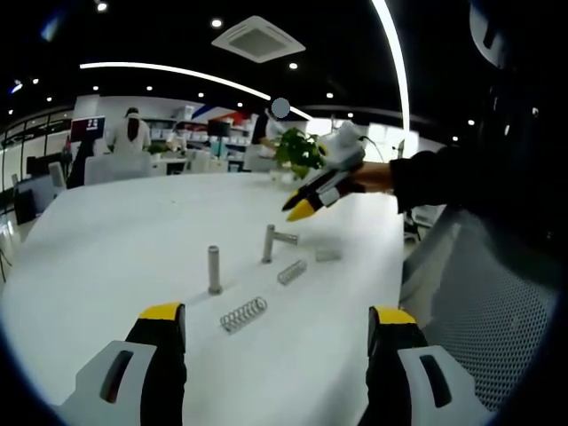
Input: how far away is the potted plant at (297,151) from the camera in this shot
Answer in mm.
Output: approx. 891 mm
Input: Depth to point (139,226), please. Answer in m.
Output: approx. 0.313 m
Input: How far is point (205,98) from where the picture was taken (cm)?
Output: approx. 394.7 cm
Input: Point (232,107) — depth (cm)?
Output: approx. 451.4 cm
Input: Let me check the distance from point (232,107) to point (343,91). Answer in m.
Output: approx. 3.025 m
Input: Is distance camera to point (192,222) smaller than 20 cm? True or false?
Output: false
